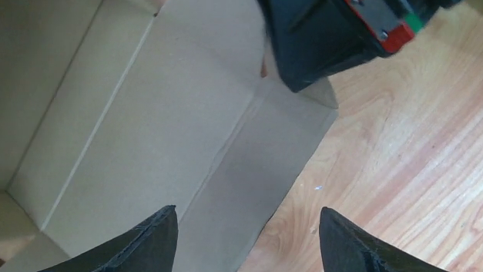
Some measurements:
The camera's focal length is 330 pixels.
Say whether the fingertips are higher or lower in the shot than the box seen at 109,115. lower
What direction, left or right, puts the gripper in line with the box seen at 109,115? left
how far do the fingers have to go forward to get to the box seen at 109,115 10 centimeters
